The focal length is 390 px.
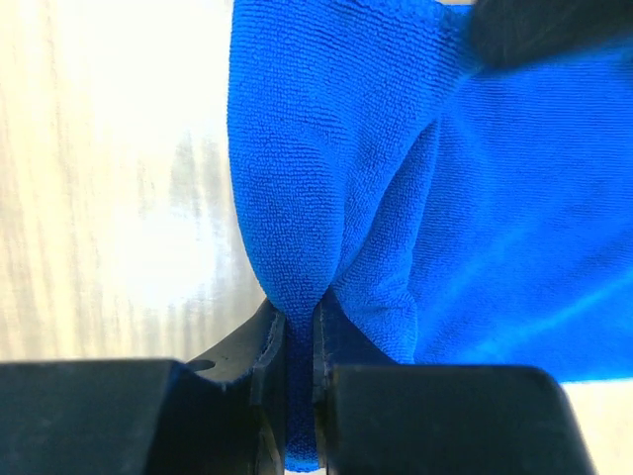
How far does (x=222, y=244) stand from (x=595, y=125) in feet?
0.520

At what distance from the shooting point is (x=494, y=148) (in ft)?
0.506

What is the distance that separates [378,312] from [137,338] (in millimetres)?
102

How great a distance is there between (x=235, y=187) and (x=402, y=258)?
6.9cm

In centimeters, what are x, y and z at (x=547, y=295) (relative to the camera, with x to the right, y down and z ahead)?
(10.1, 2.4, 17.1)

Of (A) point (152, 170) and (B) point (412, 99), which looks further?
(A) point (152, 170)

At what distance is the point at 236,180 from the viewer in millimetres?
118

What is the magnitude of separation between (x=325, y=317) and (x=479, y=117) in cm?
10.2

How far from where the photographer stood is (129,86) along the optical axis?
0.477ft

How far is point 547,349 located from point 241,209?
6.01 inches

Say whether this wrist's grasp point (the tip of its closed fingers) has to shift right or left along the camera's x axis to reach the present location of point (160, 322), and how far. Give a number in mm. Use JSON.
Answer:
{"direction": "left", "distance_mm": 61}

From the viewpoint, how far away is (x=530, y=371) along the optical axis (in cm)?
3.4

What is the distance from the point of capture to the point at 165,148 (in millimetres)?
151

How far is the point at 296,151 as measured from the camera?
0.119m

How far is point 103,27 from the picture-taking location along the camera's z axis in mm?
141

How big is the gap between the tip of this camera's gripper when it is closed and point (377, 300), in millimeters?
28

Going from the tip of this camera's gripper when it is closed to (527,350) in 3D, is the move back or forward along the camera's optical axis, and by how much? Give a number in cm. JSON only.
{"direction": "forward", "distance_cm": 2.7}

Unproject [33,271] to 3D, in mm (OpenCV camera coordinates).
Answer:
(-116, 13, 157)

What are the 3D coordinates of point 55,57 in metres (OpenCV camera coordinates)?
(-0.096, -0.067, 0.142)

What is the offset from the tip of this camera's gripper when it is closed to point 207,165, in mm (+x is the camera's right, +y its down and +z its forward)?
(-38, -48, 4)

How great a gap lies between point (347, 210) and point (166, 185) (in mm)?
73

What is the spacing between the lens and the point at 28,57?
0.464 ft

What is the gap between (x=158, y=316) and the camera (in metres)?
0.164

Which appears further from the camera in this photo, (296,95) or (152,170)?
(152,170)

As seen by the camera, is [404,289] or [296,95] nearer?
[296,95]
